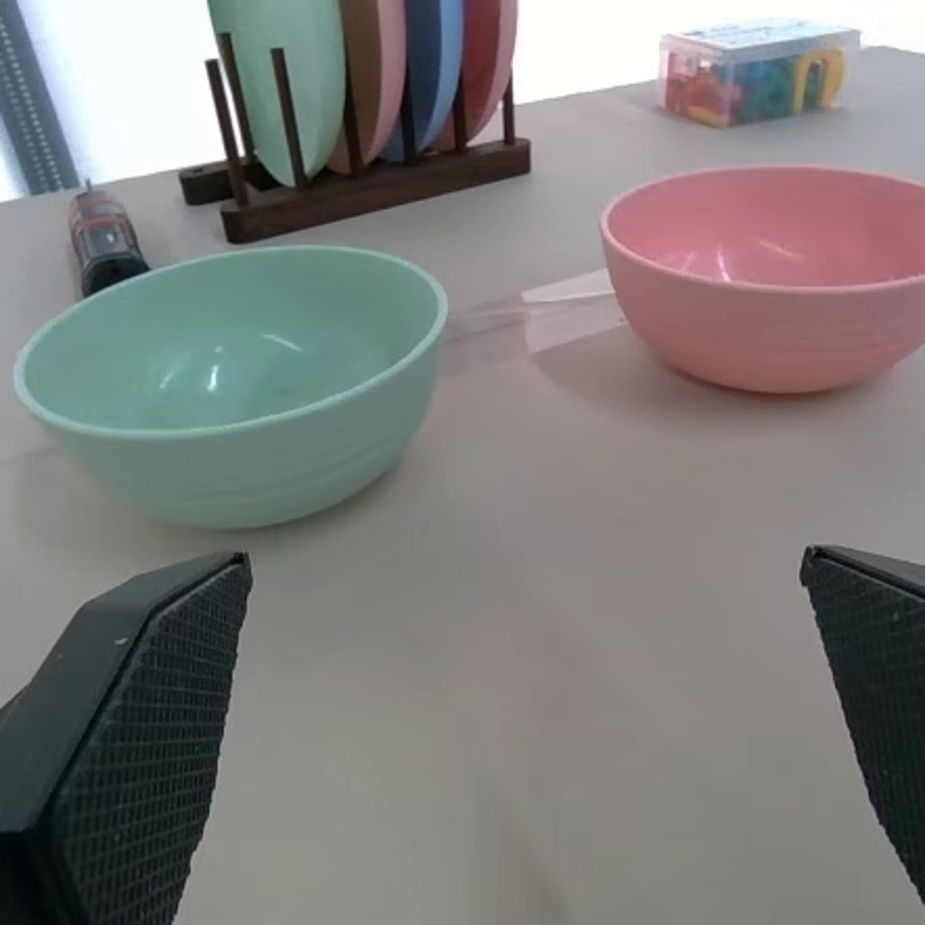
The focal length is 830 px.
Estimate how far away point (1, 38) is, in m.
0.769
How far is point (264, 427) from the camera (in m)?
0.224
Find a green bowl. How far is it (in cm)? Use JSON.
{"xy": [233, 377], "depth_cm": 33.5}
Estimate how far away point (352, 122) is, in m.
0.523
